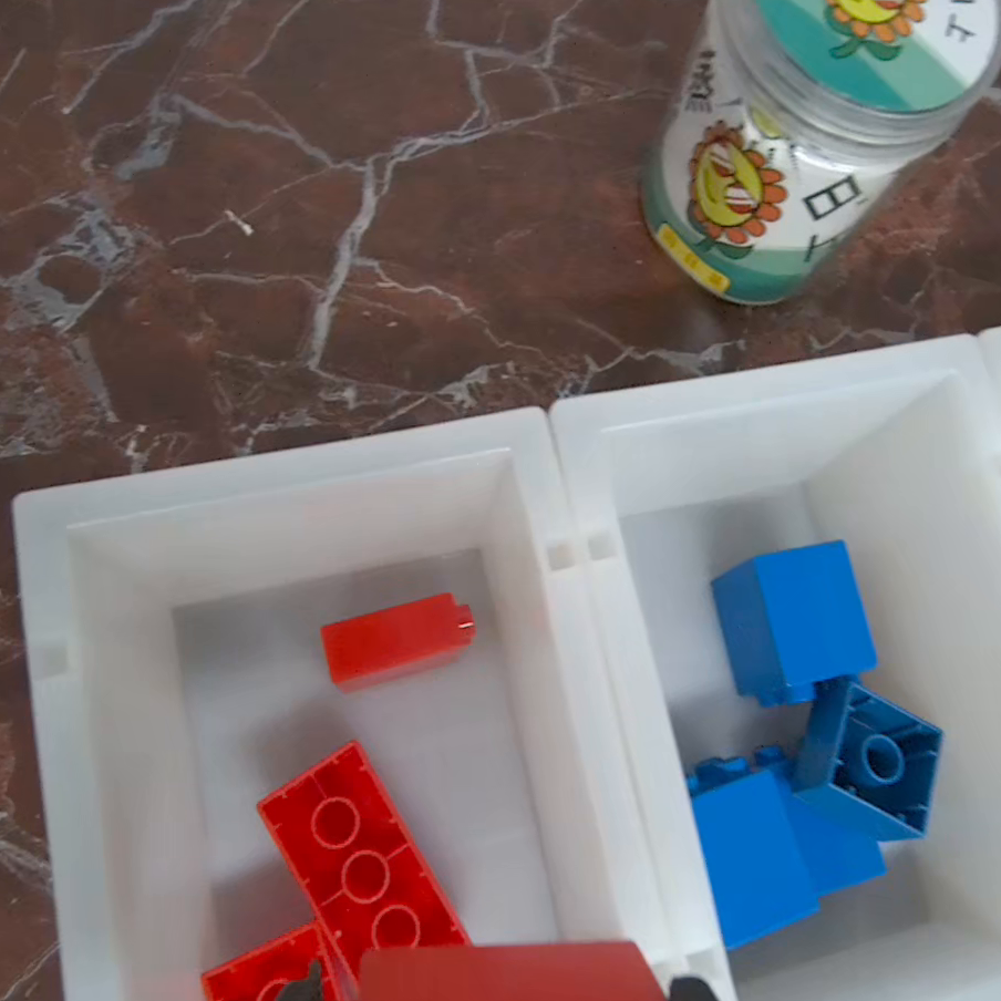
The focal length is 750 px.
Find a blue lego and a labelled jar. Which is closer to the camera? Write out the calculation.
Blue lego: at (787, 598), depth ≈ 22.7 cm
Labelled jar: at (847, 54), depth ≈ 20.6 cm
Compare the depths: 20.6 < 22.7
Closer: labelled jar
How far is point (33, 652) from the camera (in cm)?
15.6
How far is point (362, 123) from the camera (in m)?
0.281
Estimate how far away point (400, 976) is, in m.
0.089
